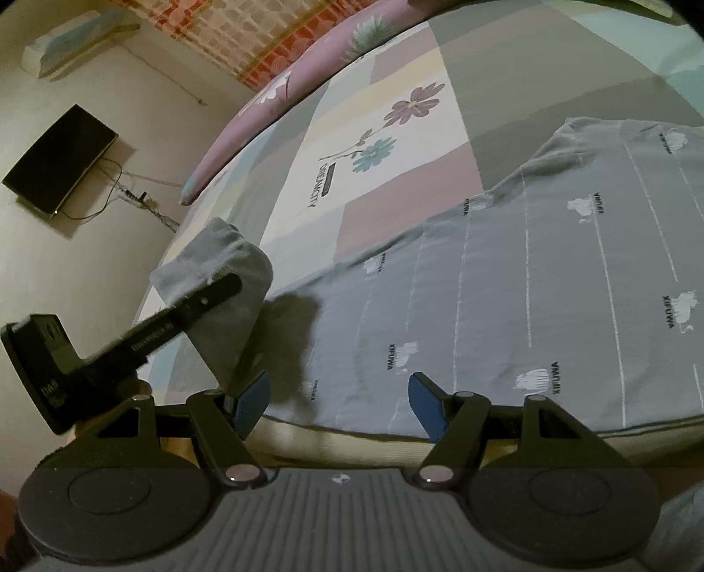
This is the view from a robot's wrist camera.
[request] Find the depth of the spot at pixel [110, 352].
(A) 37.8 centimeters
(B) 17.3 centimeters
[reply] B
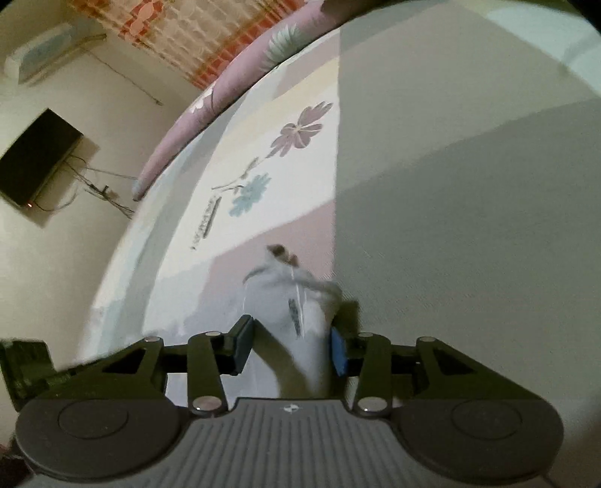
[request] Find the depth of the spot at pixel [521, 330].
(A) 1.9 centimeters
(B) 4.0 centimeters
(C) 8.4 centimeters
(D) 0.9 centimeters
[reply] C
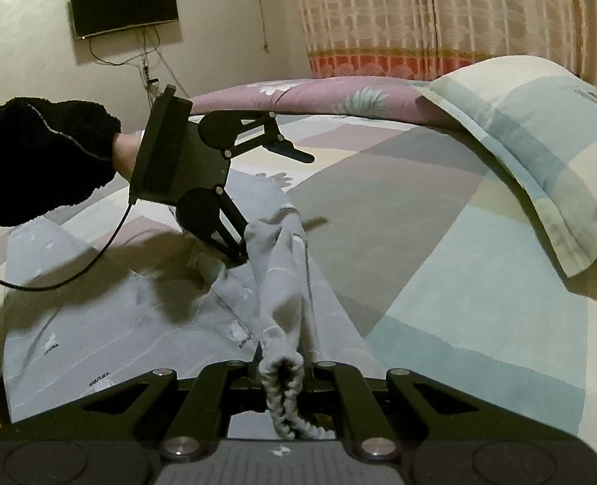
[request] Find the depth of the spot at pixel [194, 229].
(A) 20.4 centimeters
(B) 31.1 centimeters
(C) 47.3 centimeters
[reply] B
